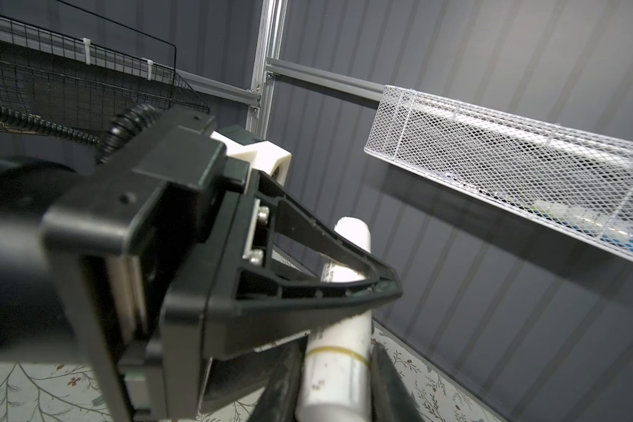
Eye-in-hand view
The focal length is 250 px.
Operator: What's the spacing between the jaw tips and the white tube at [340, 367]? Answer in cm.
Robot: 1.5 centimeters
